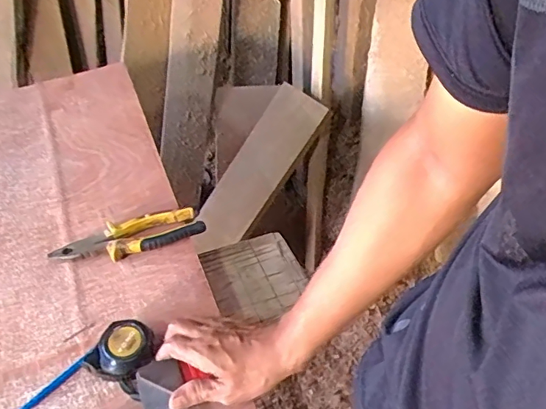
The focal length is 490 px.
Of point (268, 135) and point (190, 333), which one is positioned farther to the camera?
point (268, 135)

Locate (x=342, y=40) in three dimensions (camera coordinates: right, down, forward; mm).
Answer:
(176, -416, 1232)

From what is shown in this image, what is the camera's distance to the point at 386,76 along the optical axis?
1225 millimetres

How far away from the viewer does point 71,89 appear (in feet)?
3.058

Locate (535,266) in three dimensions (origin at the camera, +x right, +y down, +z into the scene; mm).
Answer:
(138, 33, 256)

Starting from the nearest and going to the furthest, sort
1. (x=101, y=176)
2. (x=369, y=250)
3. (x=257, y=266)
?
(x=369, y=250) → (x=257, y=266) → (x=101, y=176)

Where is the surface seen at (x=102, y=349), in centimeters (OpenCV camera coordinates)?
(-18.5, 15.7, 52.8)

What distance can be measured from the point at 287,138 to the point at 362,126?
0.211 meters

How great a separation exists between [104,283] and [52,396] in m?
0.148

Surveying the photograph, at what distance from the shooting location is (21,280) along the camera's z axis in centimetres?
64.4

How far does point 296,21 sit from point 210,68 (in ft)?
0.837

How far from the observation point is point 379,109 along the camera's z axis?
1266 mm

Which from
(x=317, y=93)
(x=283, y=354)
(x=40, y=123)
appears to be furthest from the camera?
(x=317, y=93)

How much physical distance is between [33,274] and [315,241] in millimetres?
892

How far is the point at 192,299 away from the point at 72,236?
21.7 cm

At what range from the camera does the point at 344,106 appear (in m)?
1.310

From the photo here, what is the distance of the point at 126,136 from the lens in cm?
83.7

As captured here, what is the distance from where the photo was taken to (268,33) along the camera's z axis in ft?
4.234

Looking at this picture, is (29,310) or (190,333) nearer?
(190,333)

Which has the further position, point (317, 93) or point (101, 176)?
point (317, 93)

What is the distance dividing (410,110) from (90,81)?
0.759 m

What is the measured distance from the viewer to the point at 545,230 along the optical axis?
23.1 cm

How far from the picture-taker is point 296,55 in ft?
4.167
